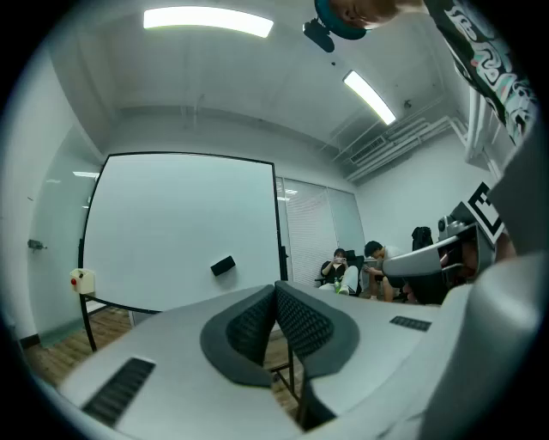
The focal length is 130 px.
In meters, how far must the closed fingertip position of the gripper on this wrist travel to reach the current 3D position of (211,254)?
0.561

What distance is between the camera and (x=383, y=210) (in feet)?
8.723

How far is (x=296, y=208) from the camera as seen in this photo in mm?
2318

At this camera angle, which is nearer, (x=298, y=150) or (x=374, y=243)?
(x=374, y=243)

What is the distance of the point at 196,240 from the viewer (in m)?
0.557

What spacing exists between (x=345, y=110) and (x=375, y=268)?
291.3 centimetres

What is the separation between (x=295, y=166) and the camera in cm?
254.6

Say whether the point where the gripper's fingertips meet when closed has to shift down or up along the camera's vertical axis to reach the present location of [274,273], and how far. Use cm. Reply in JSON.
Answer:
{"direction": "down", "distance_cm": 23.9}

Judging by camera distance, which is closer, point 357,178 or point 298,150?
point 298,150

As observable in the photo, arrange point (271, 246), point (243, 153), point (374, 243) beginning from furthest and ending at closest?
1. point (243, 153)
2. point (374, 243)
3. point (271, 246)

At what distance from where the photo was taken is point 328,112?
1.972m

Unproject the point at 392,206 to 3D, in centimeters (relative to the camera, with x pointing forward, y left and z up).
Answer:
(246.8, -284.4, 29.3)

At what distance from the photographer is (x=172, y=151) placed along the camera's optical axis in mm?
612

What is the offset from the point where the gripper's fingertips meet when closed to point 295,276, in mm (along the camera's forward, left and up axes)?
(1830, -332, -858)

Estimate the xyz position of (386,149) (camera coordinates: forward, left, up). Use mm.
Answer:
(2162, -2526, 1551)

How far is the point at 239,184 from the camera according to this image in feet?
2.379

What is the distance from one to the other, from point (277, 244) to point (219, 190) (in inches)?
17.28

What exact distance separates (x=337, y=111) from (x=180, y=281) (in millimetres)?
3231

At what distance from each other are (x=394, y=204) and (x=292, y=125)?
9.669 ft

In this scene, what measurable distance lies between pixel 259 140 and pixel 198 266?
248.7cm

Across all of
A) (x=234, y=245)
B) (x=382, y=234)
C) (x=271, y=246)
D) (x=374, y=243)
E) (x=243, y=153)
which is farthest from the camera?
(x=382, y=234)

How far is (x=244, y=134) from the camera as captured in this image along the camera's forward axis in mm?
2165

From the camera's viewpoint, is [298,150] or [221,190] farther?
[298,150]

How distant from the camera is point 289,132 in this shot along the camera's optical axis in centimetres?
253.1

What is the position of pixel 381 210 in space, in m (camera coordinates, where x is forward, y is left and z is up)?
(2.719, -2.704, 0.221)

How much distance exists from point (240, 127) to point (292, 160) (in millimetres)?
1241

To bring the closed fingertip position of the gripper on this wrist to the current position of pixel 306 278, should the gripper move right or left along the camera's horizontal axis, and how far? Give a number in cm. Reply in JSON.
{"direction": "right", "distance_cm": 53.5}
